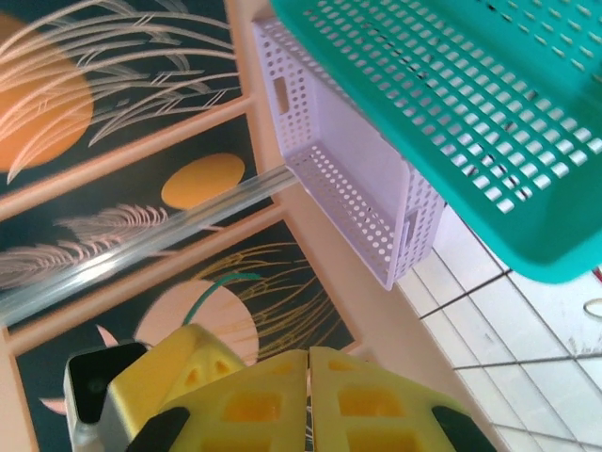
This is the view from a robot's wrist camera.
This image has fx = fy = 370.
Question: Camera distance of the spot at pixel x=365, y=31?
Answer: 30.8 cm

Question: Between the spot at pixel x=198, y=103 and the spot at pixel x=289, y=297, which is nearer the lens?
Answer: the spot at pixel x=198, y=103

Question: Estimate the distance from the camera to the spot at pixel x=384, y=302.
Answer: 75.2 cm

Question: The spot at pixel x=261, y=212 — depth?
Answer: 85.6 cm

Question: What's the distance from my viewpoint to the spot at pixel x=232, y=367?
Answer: 13.4 cm

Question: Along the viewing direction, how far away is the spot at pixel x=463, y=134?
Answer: 25.4 cm

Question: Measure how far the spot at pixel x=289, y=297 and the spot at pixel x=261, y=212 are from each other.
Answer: 20.6 cm

